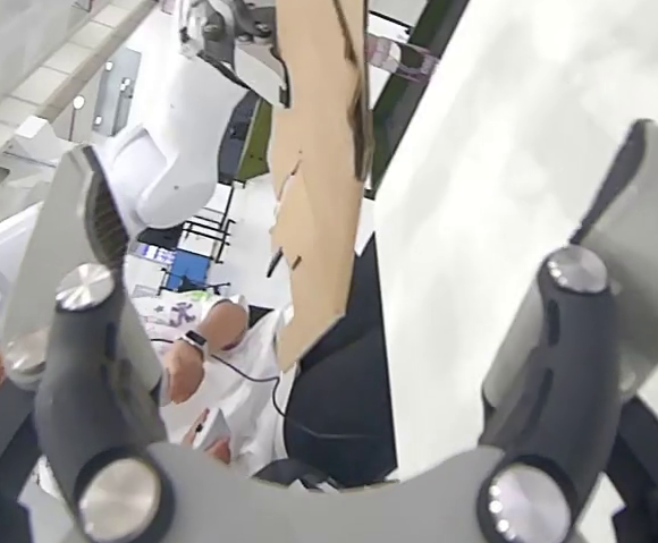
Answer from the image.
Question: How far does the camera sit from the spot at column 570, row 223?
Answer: Looks like 36.5 centimetres.

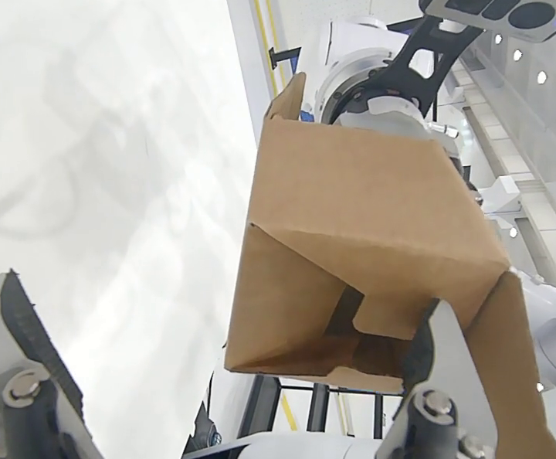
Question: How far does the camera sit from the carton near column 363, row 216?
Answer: Looks like 12.0 centimetres.

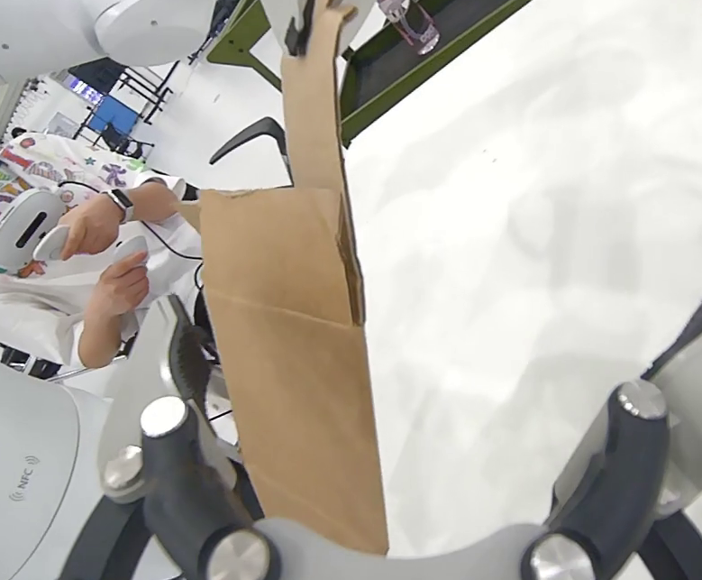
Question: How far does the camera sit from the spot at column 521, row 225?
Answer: Looks like 34.4 centimetres.

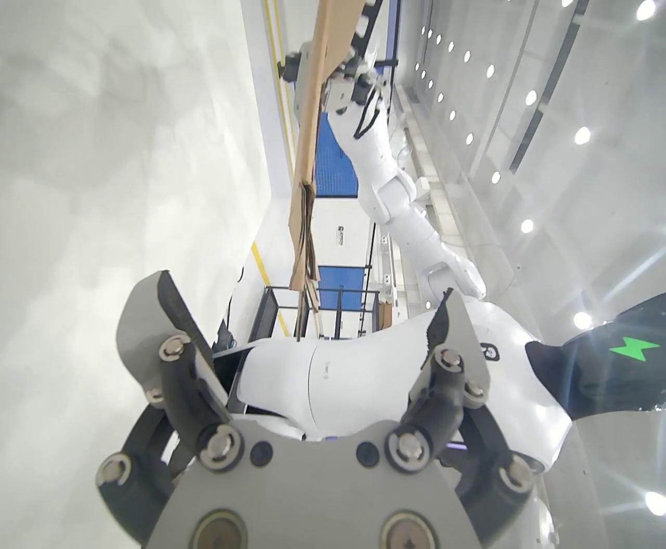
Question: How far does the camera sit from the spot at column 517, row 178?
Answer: Looks like 373.3 centimetres.

